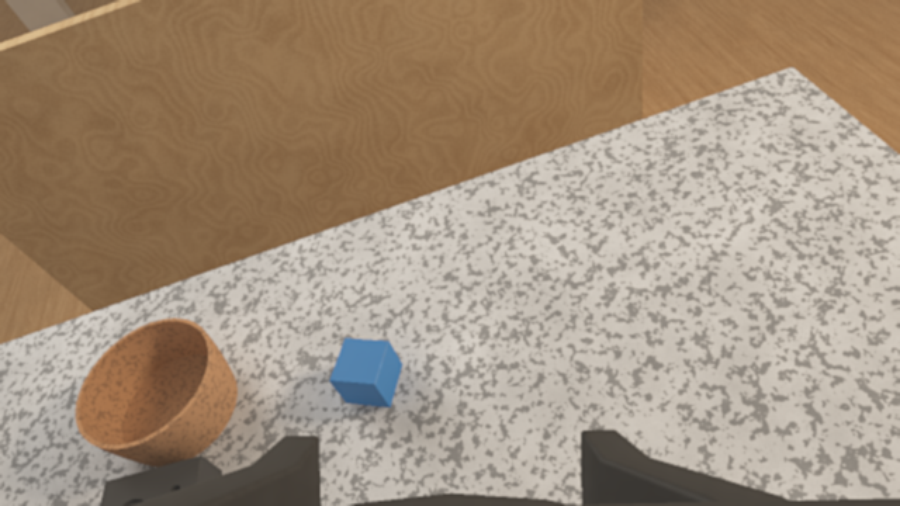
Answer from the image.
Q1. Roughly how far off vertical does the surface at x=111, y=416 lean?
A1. 9°

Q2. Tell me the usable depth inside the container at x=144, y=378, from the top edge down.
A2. 1.5 inches

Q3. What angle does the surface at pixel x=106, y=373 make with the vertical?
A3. 5°

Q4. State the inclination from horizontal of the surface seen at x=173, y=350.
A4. 80°

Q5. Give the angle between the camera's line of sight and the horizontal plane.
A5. 48°

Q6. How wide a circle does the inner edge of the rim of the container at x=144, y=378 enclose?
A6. 3.5 inches

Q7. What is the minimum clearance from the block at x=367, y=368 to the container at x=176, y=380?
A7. 3.0 inches

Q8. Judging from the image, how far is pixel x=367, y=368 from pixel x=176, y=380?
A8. 6.2 inches

